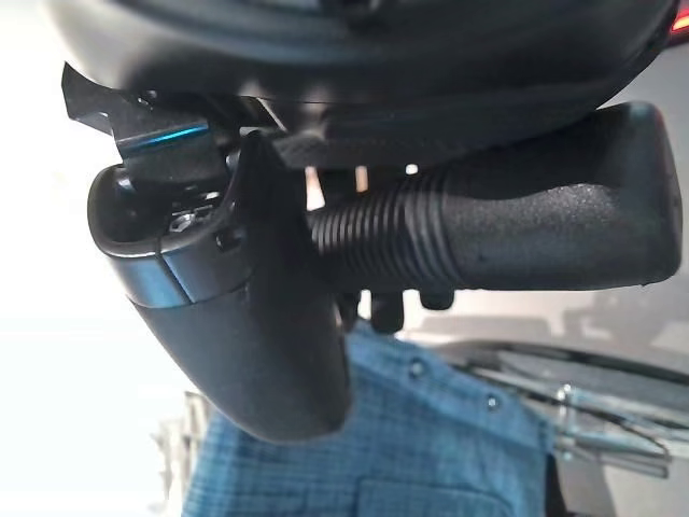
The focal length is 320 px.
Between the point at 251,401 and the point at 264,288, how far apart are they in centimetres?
3.2

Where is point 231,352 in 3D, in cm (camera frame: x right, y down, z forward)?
(-2.3, 1.8, 6.8)

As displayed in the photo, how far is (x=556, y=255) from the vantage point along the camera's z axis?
6.1 cm

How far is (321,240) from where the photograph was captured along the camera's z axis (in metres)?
0.080

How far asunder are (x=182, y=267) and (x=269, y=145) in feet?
0.092

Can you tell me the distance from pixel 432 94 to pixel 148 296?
0.060 m

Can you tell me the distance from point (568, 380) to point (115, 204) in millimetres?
359

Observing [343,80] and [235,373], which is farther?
[235,373]

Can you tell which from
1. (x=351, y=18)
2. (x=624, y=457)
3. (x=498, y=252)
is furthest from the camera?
(x=624, y=457)

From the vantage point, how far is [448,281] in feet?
0.238

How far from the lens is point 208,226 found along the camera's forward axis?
0.054m

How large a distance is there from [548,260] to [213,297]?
0.209 feet

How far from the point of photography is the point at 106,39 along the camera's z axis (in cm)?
4.3

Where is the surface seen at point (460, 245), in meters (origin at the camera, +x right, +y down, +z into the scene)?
(0.024, -0.005, 0.067)

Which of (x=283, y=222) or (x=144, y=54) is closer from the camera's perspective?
(x=144, y=54)

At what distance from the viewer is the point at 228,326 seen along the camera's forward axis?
0.064 meters

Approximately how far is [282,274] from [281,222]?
1.0 cm

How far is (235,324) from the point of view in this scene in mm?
64

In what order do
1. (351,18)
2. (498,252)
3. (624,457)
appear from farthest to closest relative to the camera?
1. (624,457)
2. (498,252)
3. (351,18)

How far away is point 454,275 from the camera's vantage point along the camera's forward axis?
7.1 centimetres

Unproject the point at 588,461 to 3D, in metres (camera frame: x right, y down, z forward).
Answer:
(0.201, 0.159, 0.264)

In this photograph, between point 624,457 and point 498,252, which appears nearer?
point 498,252

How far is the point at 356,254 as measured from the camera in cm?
7.7
